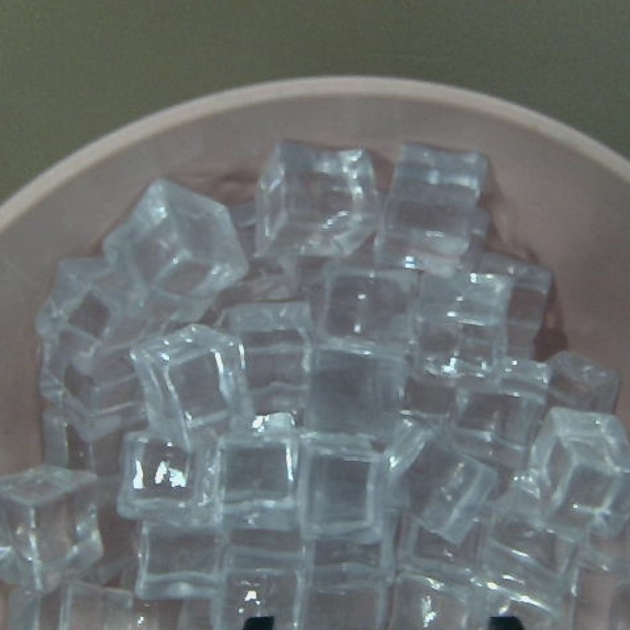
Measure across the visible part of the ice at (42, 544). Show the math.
Physical span ~ 2.9 cm
Edges: (36, 468), (47, 589)
Apparent span = sqrt((47 - 36)**2 + (589 - 468)**2) = 121 px
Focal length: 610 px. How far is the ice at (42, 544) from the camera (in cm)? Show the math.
Distance = focal length * physical span / apparent span = 610 * 2.9 / 121 = 14.6 cm
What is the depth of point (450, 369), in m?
0.155
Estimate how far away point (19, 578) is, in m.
0.147
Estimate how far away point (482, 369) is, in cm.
15.6
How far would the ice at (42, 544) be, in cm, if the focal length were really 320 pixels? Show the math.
Distance = focal length * physical span / apparent span = 320 * 2.9 / 121 = 7.7 cm
